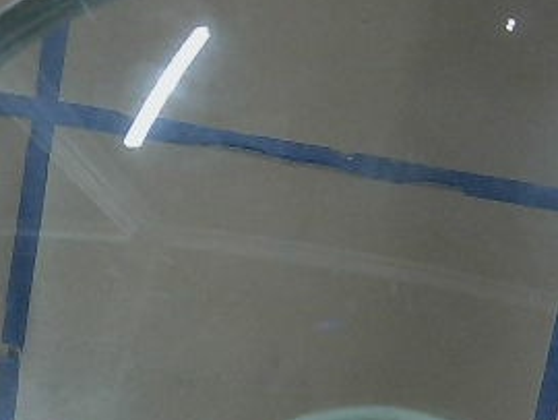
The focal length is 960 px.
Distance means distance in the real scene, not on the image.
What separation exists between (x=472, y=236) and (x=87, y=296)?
0.554 ft

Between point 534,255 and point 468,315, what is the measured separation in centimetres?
3.9

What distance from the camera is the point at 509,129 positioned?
1.312 feet

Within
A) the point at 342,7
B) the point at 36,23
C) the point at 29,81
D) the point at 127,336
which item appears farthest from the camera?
the point at 127,336

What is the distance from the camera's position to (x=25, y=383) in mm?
405

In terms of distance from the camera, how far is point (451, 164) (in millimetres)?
407

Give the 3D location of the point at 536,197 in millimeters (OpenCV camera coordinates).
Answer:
(111, -5, 408)

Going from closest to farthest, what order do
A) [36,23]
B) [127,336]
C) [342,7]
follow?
[36,23], [342,7], [127,336]

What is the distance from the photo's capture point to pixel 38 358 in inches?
16.06

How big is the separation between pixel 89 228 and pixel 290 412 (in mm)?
119

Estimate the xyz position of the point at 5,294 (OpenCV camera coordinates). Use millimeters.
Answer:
(-114, 35, 400)

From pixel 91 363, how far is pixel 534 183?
8.09 inches

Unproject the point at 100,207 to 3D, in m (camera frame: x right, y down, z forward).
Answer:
(-0.076, -0.001, 0.409)

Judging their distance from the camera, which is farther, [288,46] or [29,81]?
[288,46]

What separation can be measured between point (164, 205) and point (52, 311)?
66 millimetres

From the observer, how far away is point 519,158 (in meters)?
0.40

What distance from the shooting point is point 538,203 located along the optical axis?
1.342 feet

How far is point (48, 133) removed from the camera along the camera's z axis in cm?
37.4

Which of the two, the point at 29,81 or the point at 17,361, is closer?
the point at 29,81

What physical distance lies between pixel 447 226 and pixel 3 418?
0.20m

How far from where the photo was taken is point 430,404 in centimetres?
42.2

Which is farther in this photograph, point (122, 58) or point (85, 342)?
point (85, 342)

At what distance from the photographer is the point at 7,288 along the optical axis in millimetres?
401
